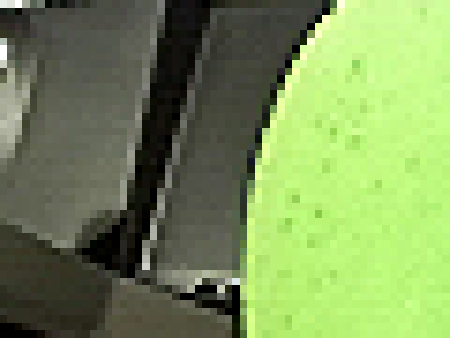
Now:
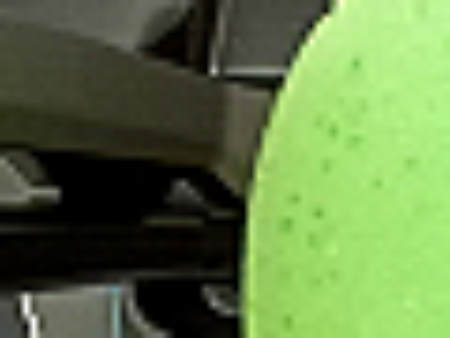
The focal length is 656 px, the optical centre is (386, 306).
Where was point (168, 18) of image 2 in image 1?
[101, 224]
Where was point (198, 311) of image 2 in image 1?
out of view
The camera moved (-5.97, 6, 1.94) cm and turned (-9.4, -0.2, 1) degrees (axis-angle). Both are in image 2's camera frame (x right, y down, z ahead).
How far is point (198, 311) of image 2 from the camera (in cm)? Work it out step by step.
Same point in image 1: out of view, so can't triangulate
Depth ≈ 46.8 cm
